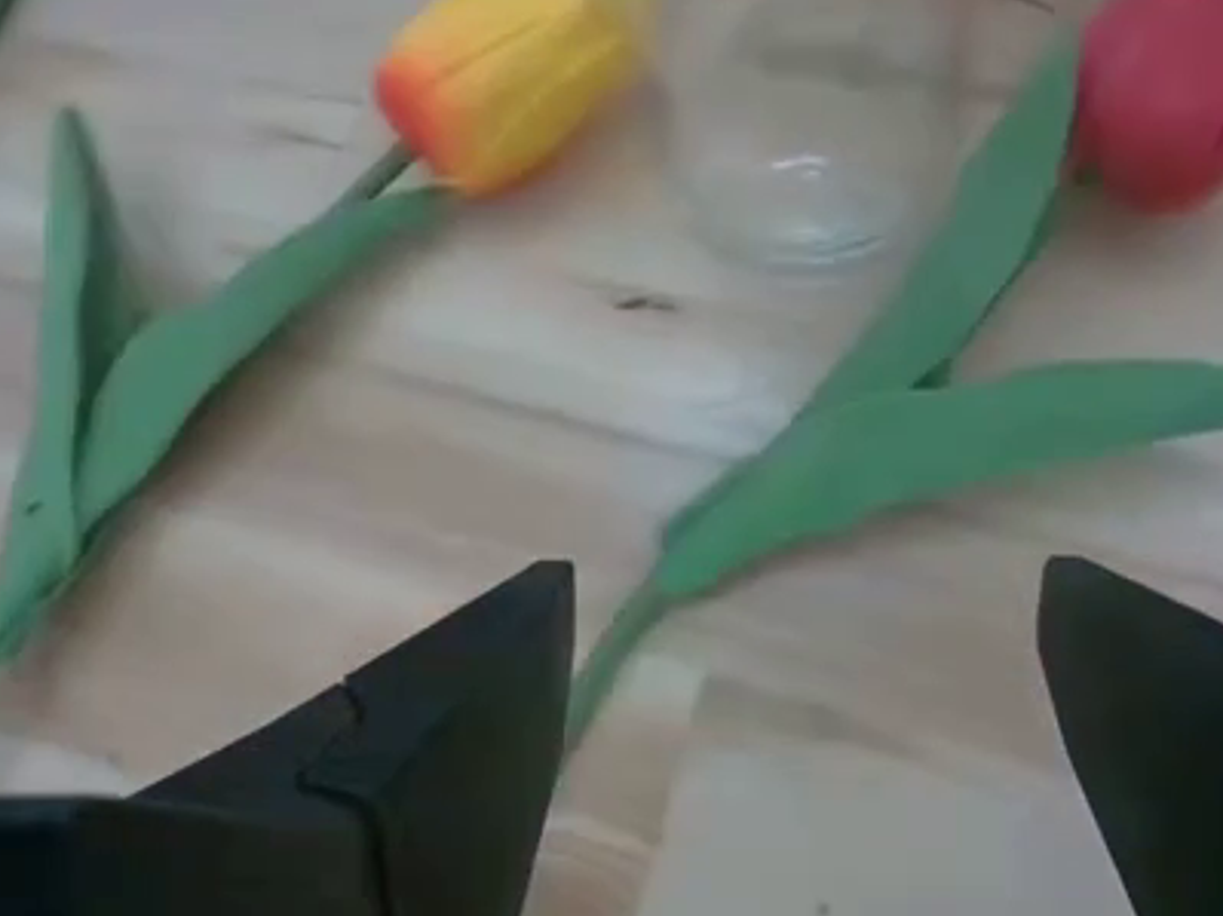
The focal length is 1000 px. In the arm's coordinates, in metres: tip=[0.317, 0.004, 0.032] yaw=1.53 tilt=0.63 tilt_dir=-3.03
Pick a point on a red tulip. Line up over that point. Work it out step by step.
Red tulip: at (1200, 71)
Going straight down, the gripper lands at: (816, 623)
Offset right in the image ≈ 0.058 m
Offset up in the image ≈ 0.077 m
Image right, in the arm's axes = (cos(yaw), sin(yaw)) = (cos(1.53), sin(1.53)) = (0.041, 0.999)
Image up, in the arm's axes = (-sin(yaw), cos(yaw)) = (-0.999, 0.041)
Move = offset right × image right + offset up × image up = 0.058 × (0.041, 0.999) + 0.077 × (-0.999, 0.041) = (-0.075, 0.061) m
Target = tip + move = (0.317, 0.004) + (-0.075, 0.061) = (0.242, 0.065) m
Length of the move = √((-0.075)² + 0.061²) = 0.097 m
Lined up before the move (within 0.02 m)? 0.097 ≥ 0.02, so no
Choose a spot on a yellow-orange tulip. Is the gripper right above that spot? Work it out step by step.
Yellow-orange tulip: at (504, 59)
Going straight down, the gripper lands at: (816, 623)
Offset right in the image ≈ -0.049 m
Offset up in the image ≈ 0.089 m
Image right, in the arm's axes = (cos(yaw), sin(yaw)) = (cos(1.53), sin(1.53)) = (0.041, 0.999)
Image up, in the arm's axes = (-sin(yaw), cos(yaw)) = (-0.999, 0.041)
Move = offset right × image right + offset up × image up = -0.049 × (0.041, 0.999) + 0.089 × (-0.999, 0.041) = (-0.091, -0.045) m
Target = tip + move = (0.317, 0.004) + (-0.091, -0.045) = (0.226, -0.041) m
Length of the move = √((-0.091)² + (-0.045)²) = 0.102 m
Lined up (within 0.02 m)? 0.102 ≥ 0.02, so no
